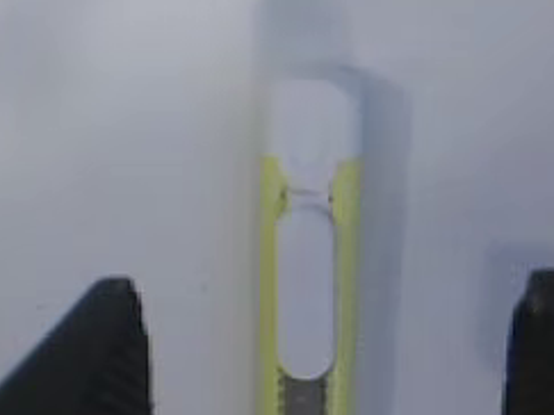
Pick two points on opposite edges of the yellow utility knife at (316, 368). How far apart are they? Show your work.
Actual size ~ 1.4 cm
Opposite edges: (260, 367), (352, 369)
Size in pixels = sqrt((352 - 260)**2 + (369 - 367)**2) = 92 px
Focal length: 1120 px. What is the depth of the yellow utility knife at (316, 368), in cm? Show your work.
Distance = focal length * actual size / size in pixels = 1120 * 1.4 / 92 = 17.0 cm
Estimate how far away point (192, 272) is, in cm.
18.4
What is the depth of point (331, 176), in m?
0.166
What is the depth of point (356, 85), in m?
0.173
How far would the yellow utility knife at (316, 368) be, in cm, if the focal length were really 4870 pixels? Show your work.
Distance = focal length * actual size / size in pixels = 4870 * 1.4 / 92 = 74.1 cm
